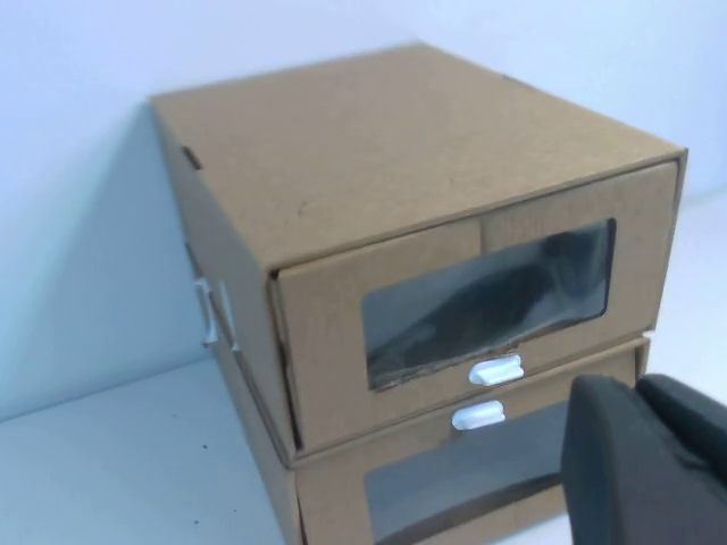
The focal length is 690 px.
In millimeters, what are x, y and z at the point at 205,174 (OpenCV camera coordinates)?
(-108, -71, 467)

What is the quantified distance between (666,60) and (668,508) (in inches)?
33.66

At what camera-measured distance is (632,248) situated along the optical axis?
0.444 m

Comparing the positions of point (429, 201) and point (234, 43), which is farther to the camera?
point (234, 43)

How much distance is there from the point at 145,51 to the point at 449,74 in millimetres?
261

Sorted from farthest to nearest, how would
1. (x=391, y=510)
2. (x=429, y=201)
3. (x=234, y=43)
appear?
(x=234, y=43), (x=391, y=510), (x=429, y=201)

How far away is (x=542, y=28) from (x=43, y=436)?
2.172ft

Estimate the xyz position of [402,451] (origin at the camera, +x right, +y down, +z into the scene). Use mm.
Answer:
(25, 115, 465)

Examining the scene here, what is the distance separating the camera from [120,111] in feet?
2.020

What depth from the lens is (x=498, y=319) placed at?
1.467 ft

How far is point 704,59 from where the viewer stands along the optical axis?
84.0cm

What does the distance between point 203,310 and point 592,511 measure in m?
0.617

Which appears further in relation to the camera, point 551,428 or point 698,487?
point 551,428

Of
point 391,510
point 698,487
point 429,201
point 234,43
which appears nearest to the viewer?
point 698,487

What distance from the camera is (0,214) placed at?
2.048 ft

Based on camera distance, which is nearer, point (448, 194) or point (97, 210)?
point (448, 194)

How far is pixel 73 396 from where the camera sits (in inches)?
29.24

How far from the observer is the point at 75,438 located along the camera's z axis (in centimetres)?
69.0

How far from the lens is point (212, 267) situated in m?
0.540

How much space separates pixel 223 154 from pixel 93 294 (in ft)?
0.942

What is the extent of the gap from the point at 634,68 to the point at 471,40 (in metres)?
0.225

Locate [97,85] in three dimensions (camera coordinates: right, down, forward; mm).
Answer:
(-231, -167, 598)

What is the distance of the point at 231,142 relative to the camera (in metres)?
0.513
